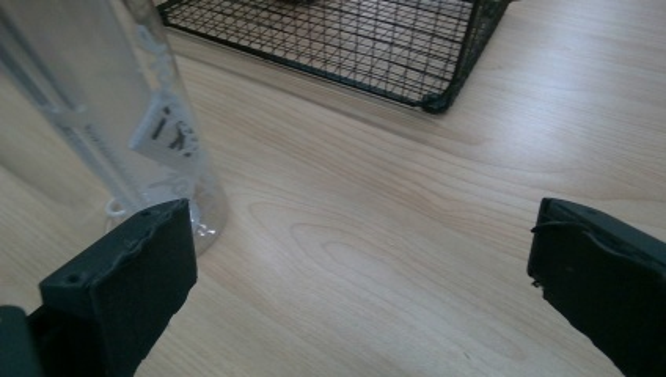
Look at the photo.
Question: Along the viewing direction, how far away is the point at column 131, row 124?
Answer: 126 mm

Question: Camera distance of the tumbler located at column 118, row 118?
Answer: 121 mm

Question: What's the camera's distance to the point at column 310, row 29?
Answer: 339 mm

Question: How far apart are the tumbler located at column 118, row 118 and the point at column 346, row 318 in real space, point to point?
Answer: 126 mm

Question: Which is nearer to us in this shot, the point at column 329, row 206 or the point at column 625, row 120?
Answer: the point at column 329, row 206

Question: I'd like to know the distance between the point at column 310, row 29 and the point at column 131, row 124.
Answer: 258 mm

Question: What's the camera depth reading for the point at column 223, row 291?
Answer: 169 mm

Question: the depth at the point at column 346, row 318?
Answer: 160 mm

